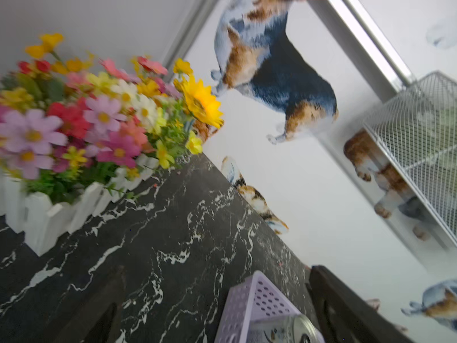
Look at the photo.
gripper advance to level with the white flower box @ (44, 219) ... 7.5 centimeters
wrist frame vert delta from the gripper's centerline to the can ... down 19.0 centimeters
required lateral move for the white flower box ... left
the can horizontal side vs hand ... right
